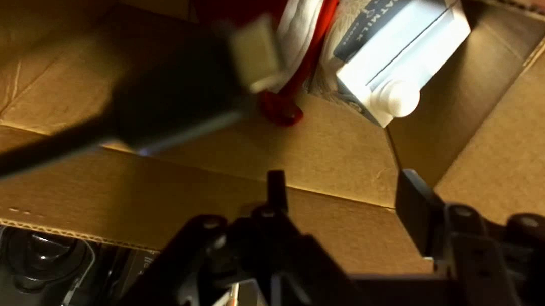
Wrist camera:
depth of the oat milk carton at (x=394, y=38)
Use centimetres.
24.7cm
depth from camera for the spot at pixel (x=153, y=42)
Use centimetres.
37.9cm
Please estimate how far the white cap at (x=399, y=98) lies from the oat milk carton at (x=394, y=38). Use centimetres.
4.0cm
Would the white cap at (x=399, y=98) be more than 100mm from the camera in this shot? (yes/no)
Yes
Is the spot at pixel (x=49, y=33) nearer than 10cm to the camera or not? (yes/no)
No
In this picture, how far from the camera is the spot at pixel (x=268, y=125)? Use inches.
12.8in
